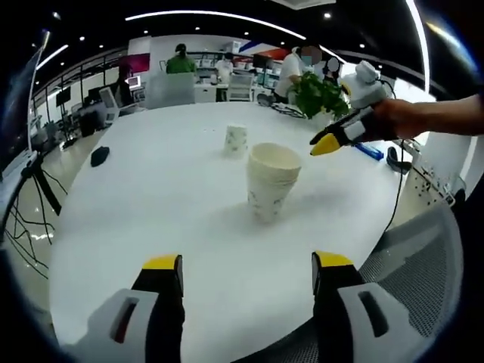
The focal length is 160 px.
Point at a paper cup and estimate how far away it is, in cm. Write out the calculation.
Location: (236, 136)
Endpoints: (224, 141), (246, 141)
Size in pixels = 246 − 224 = 22 px
Real size ≈ 5.6 cm
Depth = focal length × real size ÷ size in pixels = 160 × 5.6 ÷ 22 = 40.7 cm
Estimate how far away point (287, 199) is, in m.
0.31
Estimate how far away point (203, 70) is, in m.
3.67
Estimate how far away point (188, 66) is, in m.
1.69
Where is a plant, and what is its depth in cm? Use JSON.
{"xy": [316, 94], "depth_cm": 62.5}
